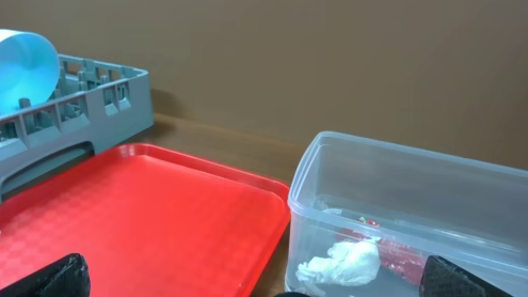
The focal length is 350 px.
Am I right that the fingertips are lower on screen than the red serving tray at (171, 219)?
Yes.
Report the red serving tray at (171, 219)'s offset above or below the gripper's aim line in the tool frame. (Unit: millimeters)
175 millimeters down.
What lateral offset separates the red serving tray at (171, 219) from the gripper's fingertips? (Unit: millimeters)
99 millimeters to the left.
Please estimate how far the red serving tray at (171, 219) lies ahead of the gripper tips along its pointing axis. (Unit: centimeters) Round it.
~26 centimeters.
